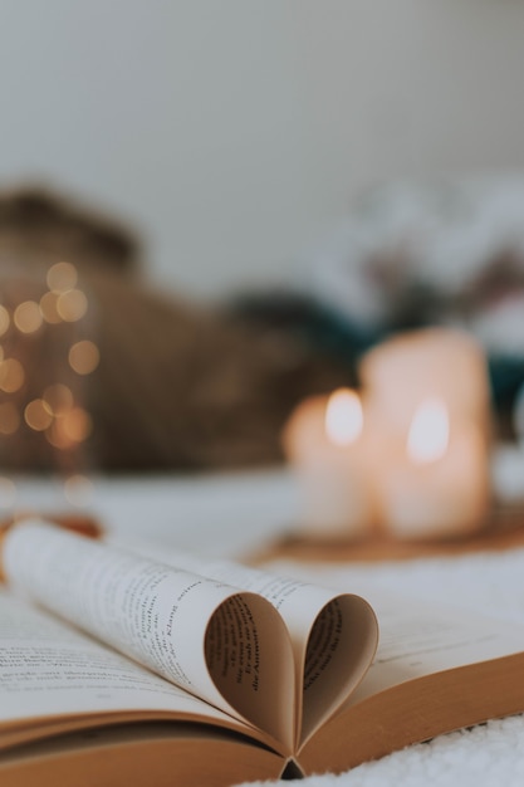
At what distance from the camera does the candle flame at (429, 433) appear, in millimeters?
810 mm
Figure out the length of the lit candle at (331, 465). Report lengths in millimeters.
87 mm
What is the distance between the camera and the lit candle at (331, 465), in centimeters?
84.6 cm
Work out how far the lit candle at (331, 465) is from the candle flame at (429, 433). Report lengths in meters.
0.069 m
